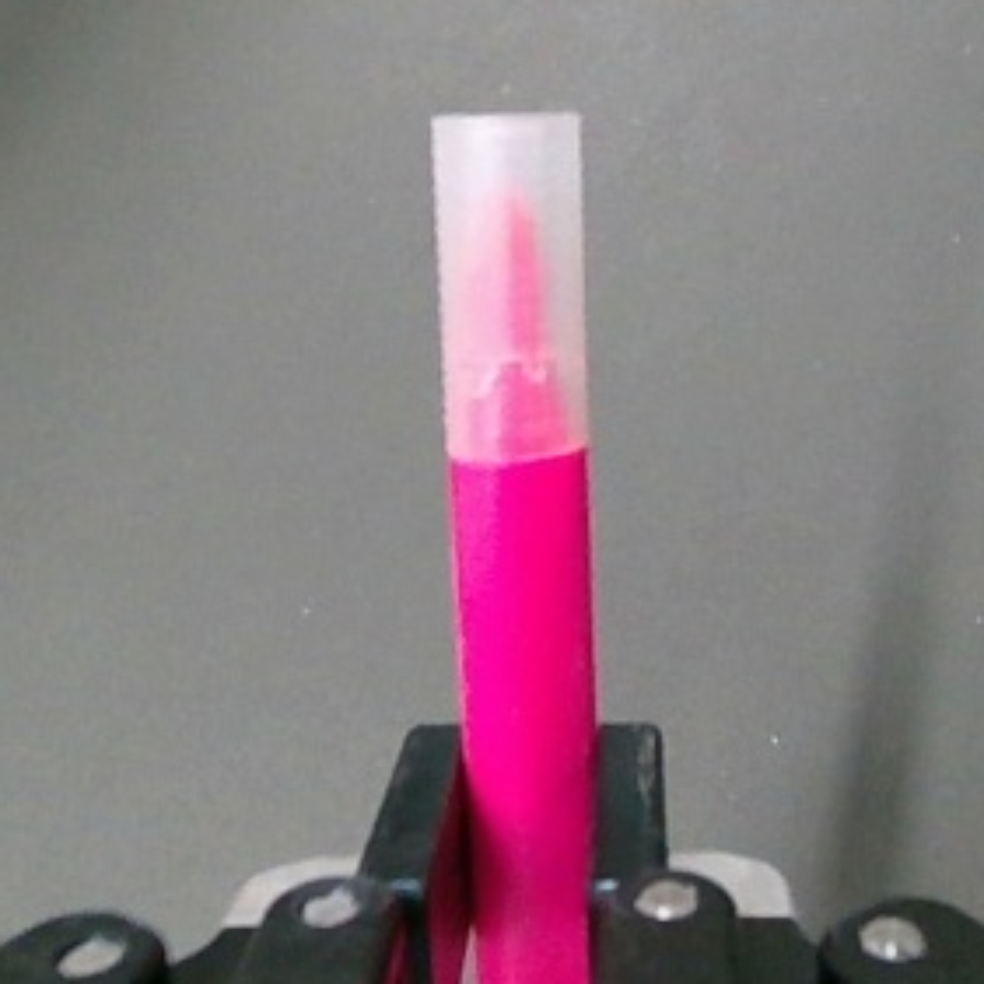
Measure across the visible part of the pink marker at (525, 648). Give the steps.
Real size ≈ 1.4 cm
Edge pixels: (458, 650), (588, 647)
Size in the image = sqrt((588 - 458)^2 + (650 - 647)^2) = 130 px
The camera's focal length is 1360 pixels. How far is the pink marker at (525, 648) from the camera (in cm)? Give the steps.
Distance from the camera = focal length * real size / size in the image = 1360 * 1.4 / 130 = 14.6 cm
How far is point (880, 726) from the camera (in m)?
0.333
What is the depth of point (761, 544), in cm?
35.9
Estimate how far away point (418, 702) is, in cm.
34.2
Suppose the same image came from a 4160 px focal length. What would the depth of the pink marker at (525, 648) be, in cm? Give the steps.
Distance from the camera = focal length * real size / size in the image = 4160 * 1.4 / 130 = 44.8 cm
